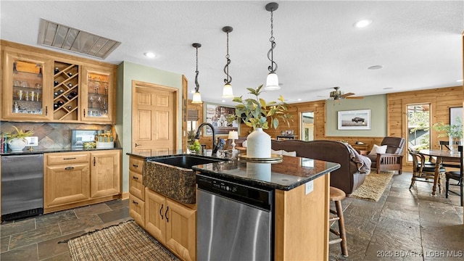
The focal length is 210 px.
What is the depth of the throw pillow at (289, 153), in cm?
376.8
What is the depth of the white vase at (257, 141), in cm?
175.9
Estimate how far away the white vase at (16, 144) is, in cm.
276.6
